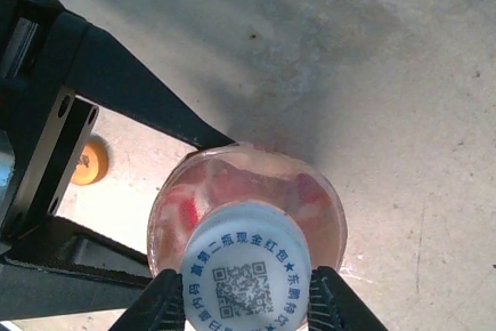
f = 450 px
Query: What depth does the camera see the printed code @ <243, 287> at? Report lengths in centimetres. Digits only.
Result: 9.6
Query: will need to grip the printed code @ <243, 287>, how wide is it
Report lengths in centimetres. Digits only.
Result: 1.1
